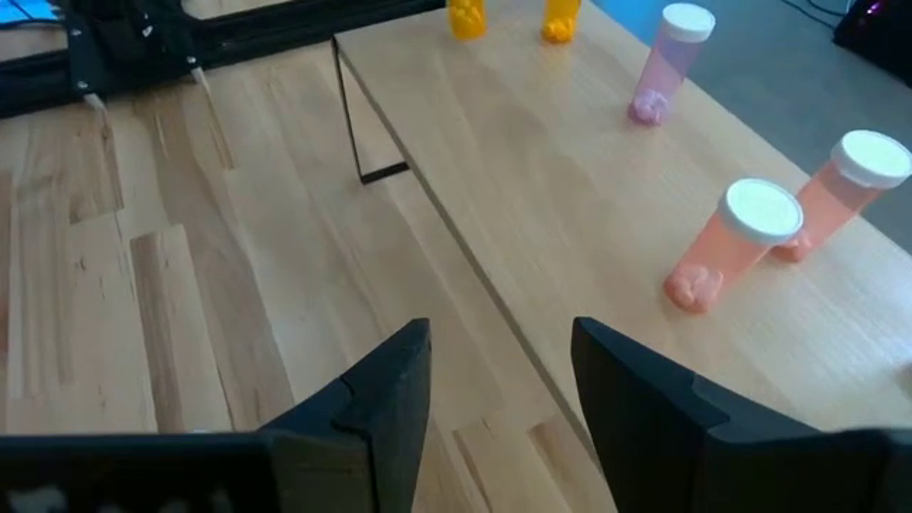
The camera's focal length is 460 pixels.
If a hook dragged the pink bottle at (688, 22) horizontally until it reached the nearer side edge of the picture, would it move right or left? -> Right.
If the pink bottle at (688, 22) is dragged toward the round white cap at (872, 158), which side of the pink bottle at (688, 22) leads, left or right? -> Right.
